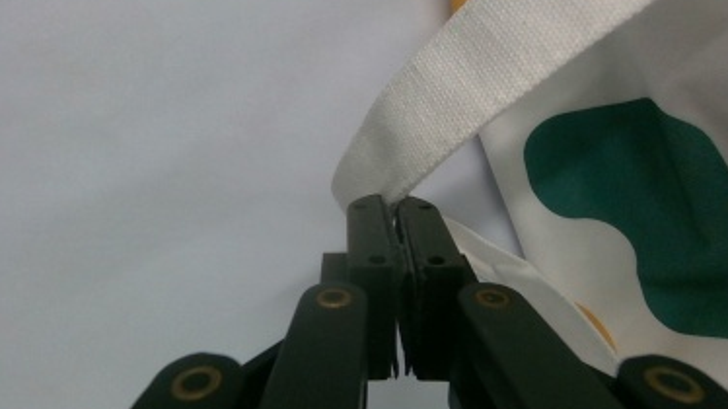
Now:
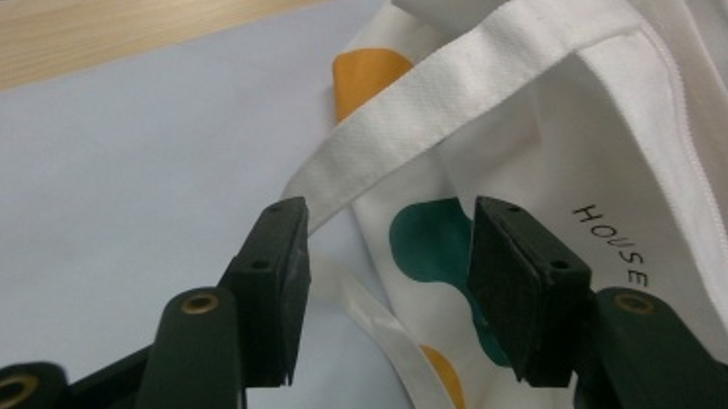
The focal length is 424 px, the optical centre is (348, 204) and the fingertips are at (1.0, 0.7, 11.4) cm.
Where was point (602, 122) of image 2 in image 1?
out of view
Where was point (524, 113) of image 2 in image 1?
out of view
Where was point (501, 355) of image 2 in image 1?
[678, 320]
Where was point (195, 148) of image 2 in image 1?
[274, 33]
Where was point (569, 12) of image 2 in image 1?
out of view
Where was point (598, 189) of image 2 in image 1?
out of view
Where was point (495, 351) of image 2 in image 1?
[670, 314]
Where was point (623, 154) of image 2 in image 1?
out of view
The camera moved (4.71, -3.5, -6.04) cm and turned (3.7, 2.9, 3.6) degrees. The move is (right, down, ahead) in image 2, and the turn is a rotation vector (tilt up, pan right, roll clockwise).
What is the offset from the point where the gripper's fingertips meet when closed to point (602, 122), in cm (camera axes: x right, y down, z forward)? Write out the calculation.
Match in image 1: out of view, so can't triangulate
Estimated depth ≈ 11.6 cm
Right of the camera = (x - centre x) * depth / focal length = (602 - 348) * 11.6 / 424 = 6.9 cm
Down from the camera = (y - centre y) * depth / focal length = (122 - 204) * 11.6 / 424 = -2.2 cm
Offset = (right, down, depth) - fingertips = (6.9, -2.2, 11.6) - (1.0, 0.7, 11.4) = (5.9, -2.9, 0.2) cm
Between the fingers? no
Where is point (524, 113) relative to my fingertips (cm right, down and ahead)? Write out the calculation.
Match in image 1: out of view, so can't triangulate
Estimated depth ≈ 17.9 cm
Right of the camera = (x - centre x) * depth / focal length = (524 - 348) * 17.9 / 424 = 7.4 cm
Down from the camera = (y - centre y) * depth / focal length = (113 - 204) * 17.9 / 424 = -3.8 cm
Offset = (right, down, depth) - fingertips = (7.4, -3.8, 17.9) - (1.0, 0.7, 11.4) = (6.4, -4.5, 6.5) cm
Between the fingers? no
